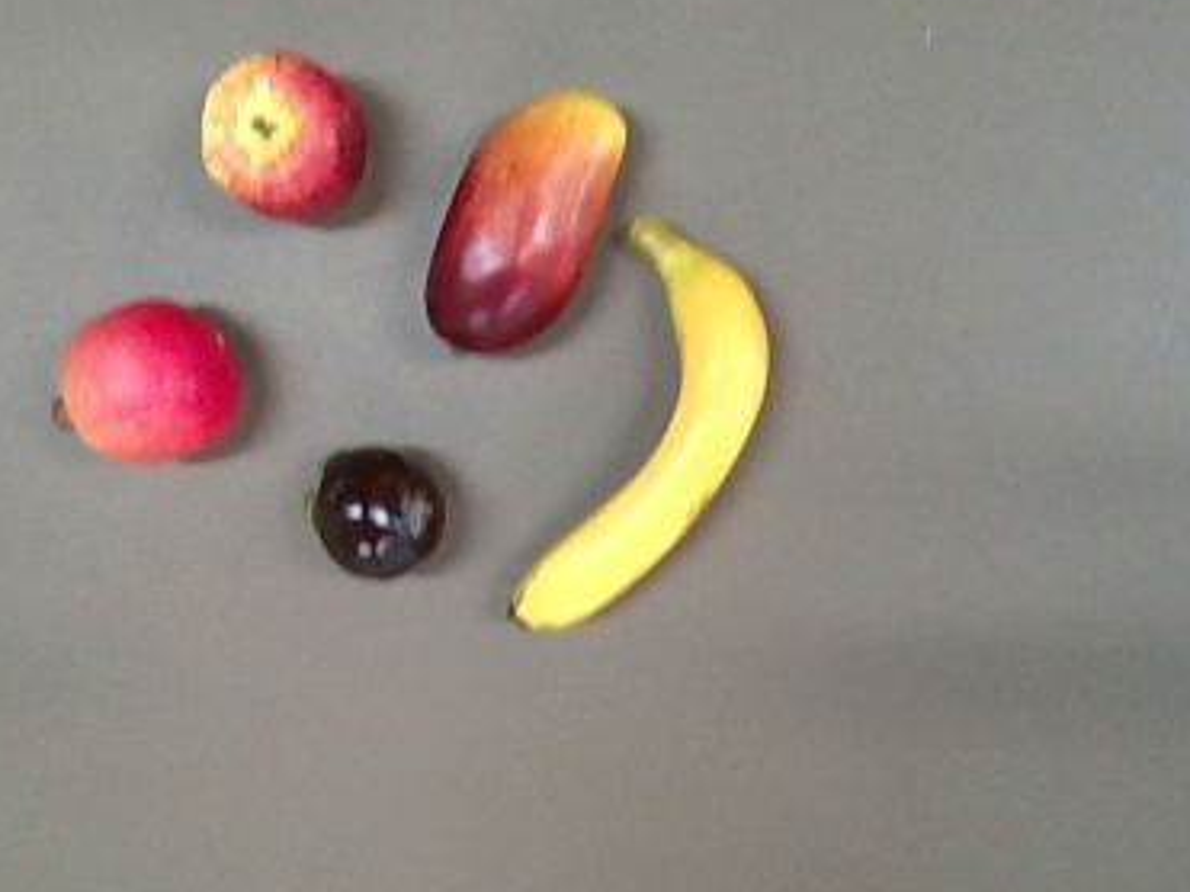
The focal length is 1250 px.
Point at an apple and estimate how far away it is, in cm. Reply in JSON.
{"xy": [283, 136], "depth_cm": 52.2}
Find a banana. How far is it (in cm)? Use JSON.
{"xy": [678, 437], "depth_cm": 53.8}
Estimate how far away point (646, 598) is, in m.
0.584
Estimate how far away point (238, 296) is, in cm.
59.7
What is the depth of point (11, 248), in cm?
61.2
